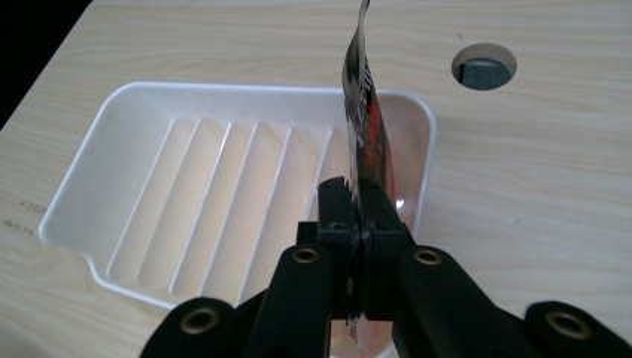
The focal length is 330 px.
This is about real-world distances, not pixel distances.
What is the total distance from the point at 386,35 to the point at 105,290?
0.350 metres

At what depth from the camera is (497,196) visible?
0.227 m

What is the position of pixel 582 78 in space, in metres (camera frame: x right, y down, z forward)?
(0.201, -0.076, 0.242)

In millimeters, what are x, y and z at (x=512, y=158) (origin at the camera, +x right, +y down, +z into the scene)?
(143, -14, 234)

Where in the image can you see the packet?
(365,118)

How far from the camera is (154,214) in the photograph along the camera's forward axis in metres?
0.232

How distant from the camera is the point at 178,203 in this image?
0.228m

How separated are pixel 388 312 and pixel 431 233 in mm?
165

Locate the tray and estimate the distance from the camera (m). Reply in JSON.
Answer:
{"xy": [97, 140], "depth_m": 0.233}

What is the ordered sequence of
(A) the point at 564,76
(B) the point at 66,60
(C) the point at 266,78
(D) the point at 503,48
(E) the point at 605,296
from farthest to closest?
(B) the point at 66,60 → (C) the point at 266,78 → (D) the point at 503,48 → (A) the point at 564,76 → (E) the point at 605,296

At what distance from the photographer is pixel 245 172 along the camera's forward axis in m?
0.220

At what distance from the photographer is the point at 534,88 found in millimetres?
249

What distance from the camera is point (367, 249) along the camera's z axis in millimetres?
75

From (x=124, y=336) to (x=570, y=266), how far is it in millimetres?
332

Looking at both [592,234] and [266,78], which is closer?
[592,234]

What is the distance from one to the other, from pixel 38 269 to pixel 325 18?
15.13 inches

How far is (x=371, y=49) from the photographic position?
1.005 ft

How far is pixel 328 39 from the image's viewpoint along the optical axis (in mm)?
326

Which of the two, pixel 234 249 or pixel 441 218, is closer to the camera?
pixel 234 249
